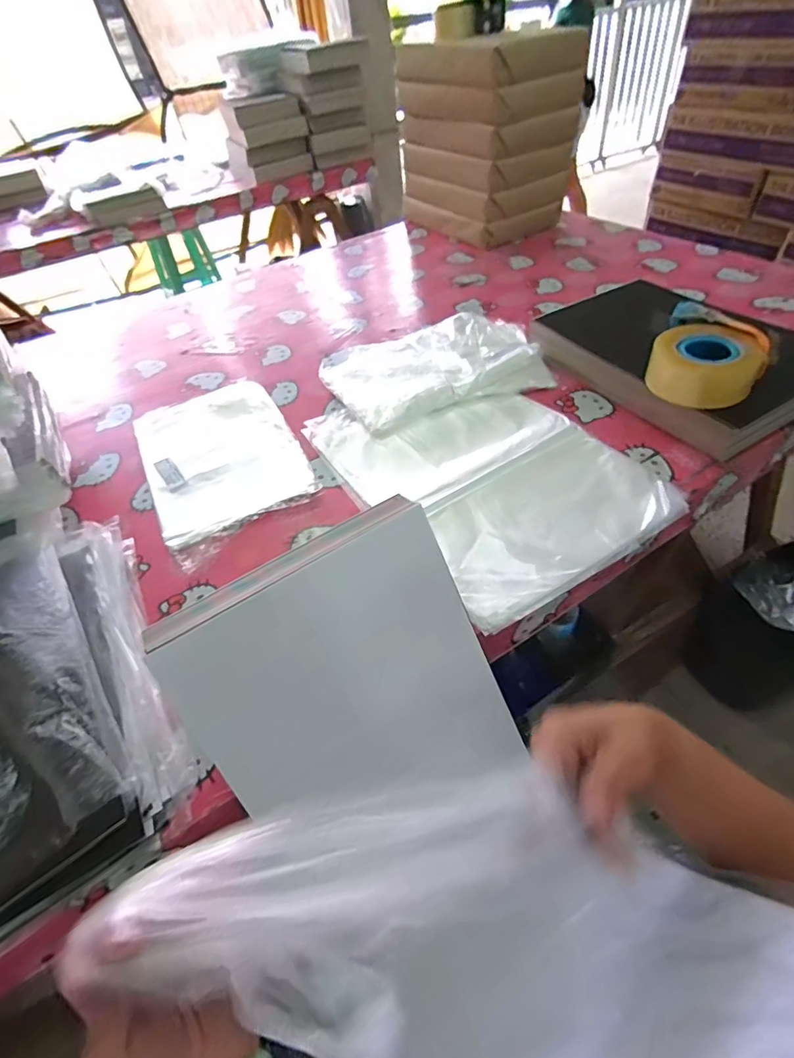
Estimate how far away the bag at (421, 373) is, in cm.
85.1
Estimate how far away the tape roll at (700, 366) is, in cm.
66.6
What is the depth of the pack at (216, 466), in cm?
74.8
